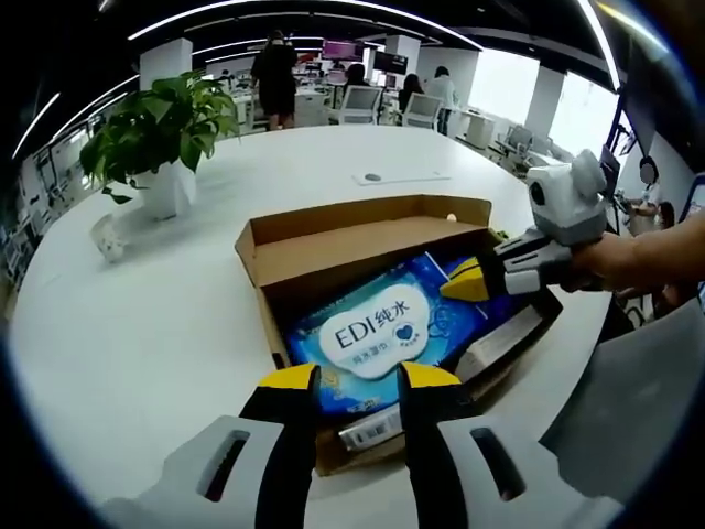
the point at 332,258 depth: 22.8 centimeters
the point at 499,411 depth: 19.5 centimeters
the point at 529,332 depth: 19.9 centimeters
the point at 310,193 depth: 46.8 centimeters
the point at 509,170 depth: 342.9 centimeters
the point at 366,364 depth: 19.2 centimeters
